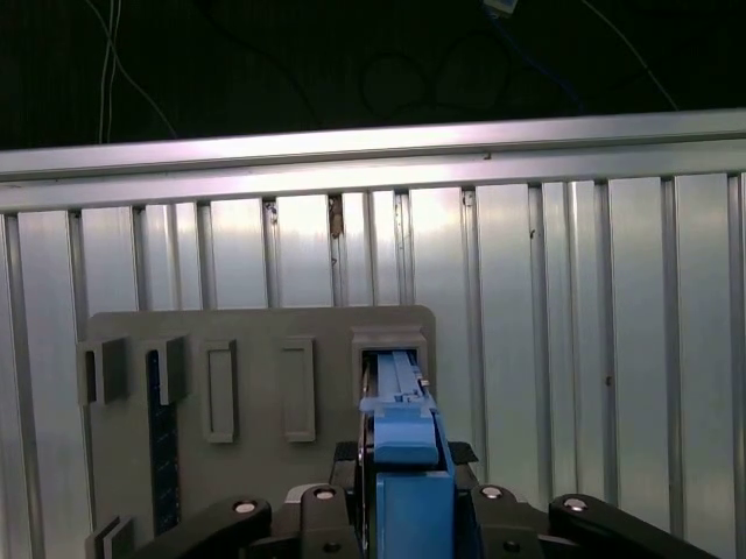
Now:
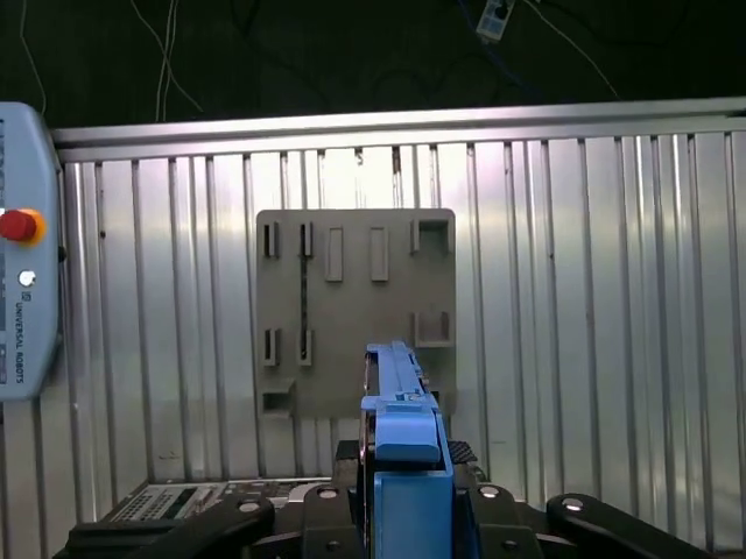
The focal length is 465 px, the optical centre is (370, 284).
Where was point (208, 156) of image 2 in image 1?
[6, 214]
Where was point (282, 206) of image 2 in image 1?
[140, 301]
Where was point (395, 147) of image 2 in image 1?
[334, 194]
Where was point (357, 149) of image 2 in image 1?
[266, 199]
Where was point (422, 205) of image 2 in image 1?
[381, 296]
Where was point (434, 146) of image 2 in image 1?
[399, 191]
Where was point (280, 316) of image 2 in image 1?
[132, 497]
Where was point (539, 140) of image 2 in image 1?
[592, 179]
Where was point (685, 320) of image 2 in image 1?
out of view
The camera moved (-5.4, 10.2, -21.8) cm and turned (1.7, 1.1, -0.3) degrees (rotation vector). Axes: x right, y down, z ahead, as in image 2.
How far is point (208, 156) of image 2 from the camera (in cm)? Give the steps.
Same point in image 1: (6, 214)
Lens distortion: small
Without the rotation = (6, 214) rotated by (-1.7, -1.1, 0.3) degrees = (-7, 225)
Disparity in x = -7 − 208 = -215 px
Pixels from centre = -7 − 370 = -377 px
Depth = (focal length × move right − pixels from centre × move ahead) ÷ disparity = (465 × (-5.4) − (-377) × (-21.8)) ÷ (-215) = (-2511 − 8218.6) ÷ (-215) = -10729.6 ÷ (-215) = 49.9 cm
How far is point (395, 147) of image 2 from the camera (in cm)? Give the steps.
Same point in image 1: (334, 194)
Lens distortion: small
Without the rotation = (334, 194) rotated by (-1.7, -1.1, 0.3) degrees = (326, 208)
Disparity in x = 326 − 395 = -69 px
Pixels from centre = 326 − 370 = -44 px
Depth = (focal length × move right − pixels from centre × move ahead) ÷ disparity = (465 × (-5.4) − (-44) × (-21.8)) ÷ (-69) = (-2511 − 959.2) ÷ (-69) = -3470.2 ÷ (-69) = 50.3 cm
